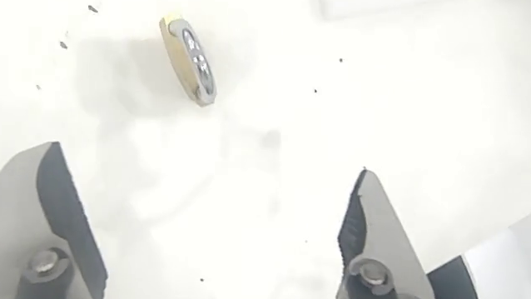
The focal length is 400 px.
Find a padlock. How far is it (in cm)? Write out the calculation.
Pixel: (187, 61)
Opposite edges: (170, 16), (207, 105)
Apparent span = √((207 − 170)² + (105 − 16)²) = 96 px
Real span ≈ 4.4 cm
Distance from the camera = focal length × real span / apparent span = 400 × 4.4 / 96 = 18.3 cm
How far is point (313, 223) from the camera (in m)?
0.263
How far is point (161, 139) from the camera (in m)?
0.226
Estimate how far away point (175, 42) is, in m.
0.184
